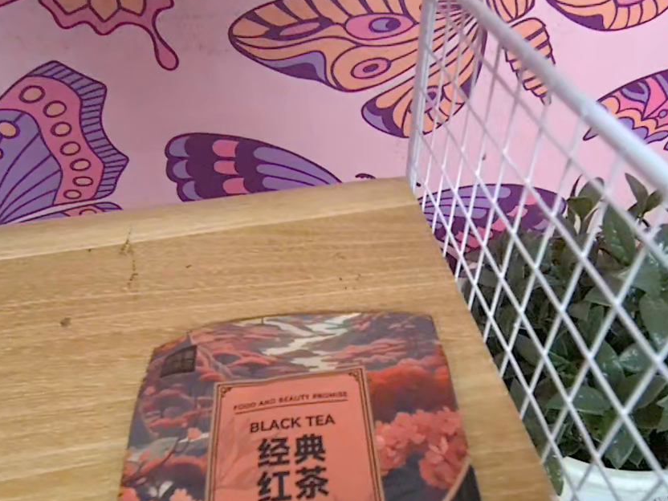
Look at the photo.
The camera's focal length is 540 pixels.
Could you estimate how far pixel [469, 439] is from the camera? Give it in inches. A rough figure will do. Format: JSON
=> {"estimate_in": 5}
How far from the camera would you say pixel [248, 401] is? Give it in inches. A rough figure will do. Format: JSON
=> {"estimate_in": 5}
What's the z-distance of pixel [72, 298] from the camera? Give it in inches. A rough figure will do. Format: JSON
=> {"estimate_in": 7}
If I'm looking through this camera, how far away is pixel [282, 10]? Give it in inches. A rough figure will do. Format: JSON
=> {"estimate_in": 16}
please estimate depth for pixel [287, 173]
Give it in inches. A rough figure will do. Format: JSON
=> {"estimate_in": 19}
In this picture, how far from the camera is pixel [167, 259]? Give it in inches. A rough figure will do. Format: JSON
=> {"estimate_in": 7}
